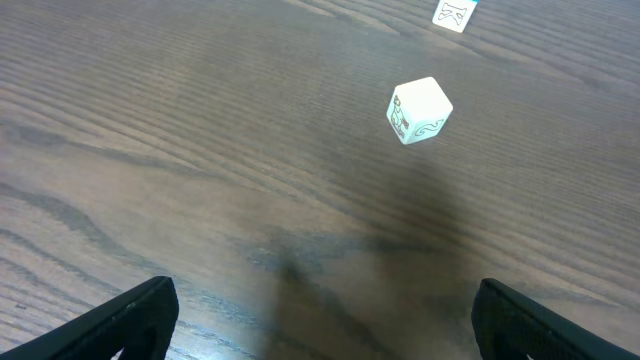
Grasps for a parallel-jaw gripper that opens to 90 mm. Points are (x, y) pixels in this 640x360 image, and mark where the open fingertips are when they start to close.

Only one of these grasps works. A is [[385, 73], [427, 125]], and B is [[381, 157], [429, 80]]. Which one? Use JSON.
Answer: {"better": "B", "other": "finger_hits_object"}

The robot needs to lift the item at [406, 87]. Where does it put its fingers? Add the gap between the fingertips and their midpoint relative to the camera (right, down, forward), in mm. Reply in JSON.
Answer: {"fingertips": [[383, 139], [451, 117]], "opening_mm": 56, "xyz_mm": [68, -37, 228]}

